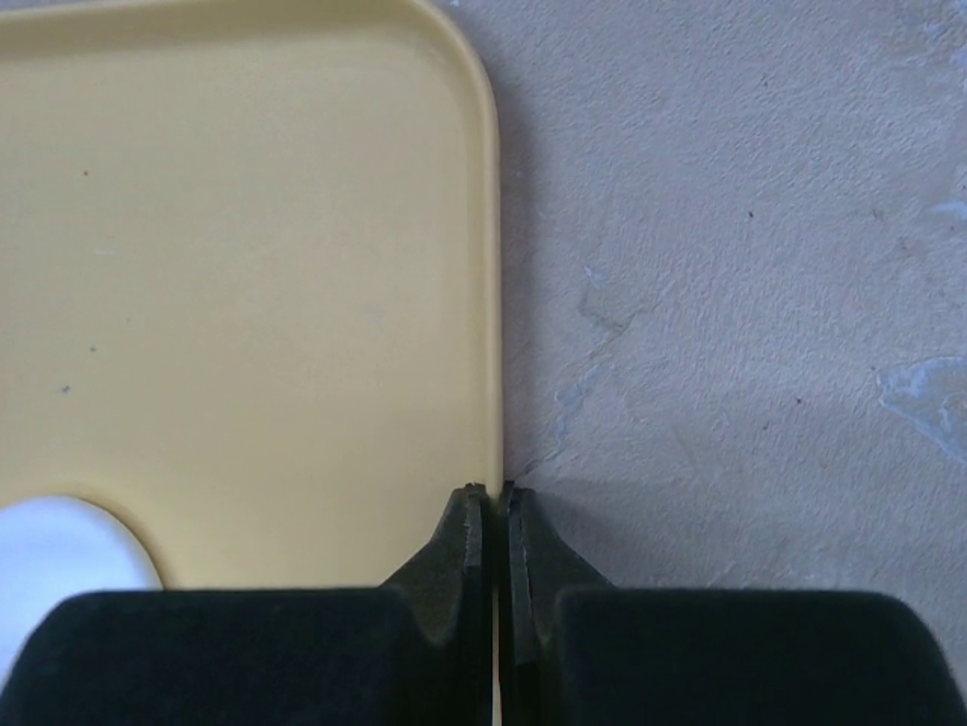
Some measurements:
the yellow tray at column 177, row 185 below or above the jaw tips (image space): above
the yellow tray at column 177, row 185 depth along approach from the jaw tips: 60 millimeters
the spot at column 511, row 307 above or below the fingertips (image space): above
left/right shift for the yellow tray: 79 millimeters to the left
